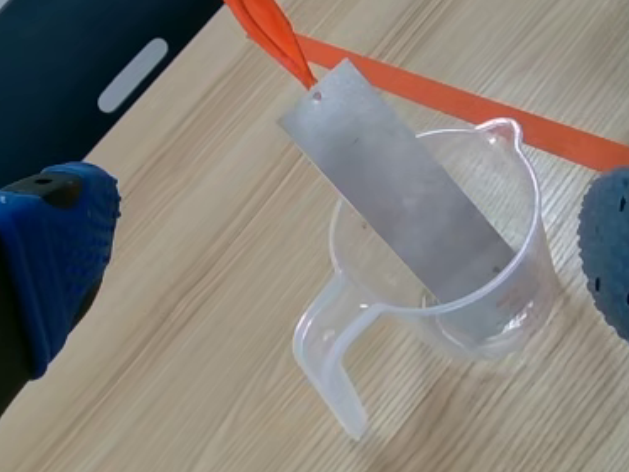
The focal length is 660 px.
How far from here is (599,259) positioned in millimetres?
115

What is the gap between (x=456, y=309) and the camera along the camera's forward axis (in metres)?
0.256

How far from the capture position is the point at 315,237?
42.1 cm

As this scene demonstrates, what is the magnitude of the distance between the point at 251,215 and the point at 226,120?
0.107 metres

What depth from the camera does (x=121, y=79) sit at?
77.5 centimetres

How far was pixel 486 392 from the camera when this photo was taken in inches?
12.75

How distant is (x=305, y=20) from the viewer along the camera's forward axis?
54.4 centimetres

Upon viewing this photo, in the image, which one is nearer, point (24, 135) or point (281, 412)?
point (281, 412)

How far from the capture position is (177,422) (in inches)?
15.57

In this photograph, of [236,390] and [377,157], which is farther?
[236,390]

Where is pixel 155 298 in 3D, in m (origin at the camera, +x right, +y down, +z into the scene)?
(-0.110, 0.043, 0.458)

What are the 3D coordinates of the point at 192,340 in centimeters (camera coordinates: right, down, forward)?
(-7.8, 6.6, 42.4)

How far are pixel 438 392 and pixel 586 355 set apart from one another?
71mm

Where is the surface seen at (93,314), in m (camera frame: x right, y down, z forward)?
(-0.161, 0.057, 0.477)

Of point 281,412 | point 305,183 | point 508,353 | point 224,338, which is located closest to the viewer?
point 508,353

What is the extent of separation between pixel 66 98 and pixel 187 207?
0.310 meters

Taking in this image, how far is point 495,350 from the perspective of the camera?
12.52 inches

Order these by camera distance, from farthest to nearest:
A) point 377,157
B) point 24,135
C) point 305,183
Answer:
point 24,135 > point 305,183 > point 377,157

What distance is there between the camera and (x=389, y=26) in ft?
1.615

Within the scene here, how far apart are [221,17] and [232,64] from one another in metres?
0.076

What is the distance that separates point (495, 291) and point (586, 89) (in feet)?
0.622

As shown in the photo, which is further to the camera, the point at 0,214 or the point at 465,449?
the point at 465,449

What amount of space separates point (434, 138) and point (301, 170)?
165 mm
